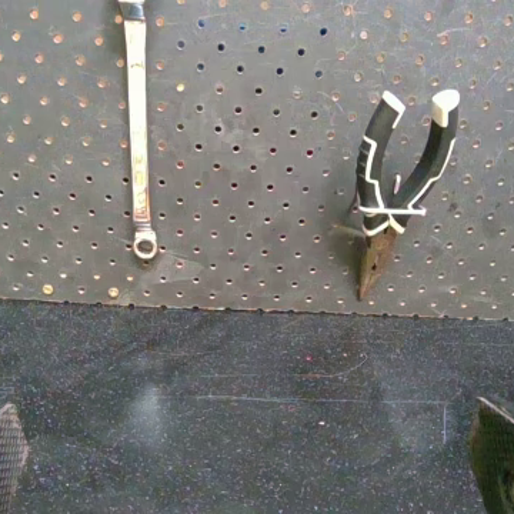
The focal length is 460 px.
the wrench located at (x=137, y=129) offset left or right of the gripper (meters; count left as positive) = 0.083
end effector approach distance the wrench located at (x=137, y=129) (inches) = 9.8
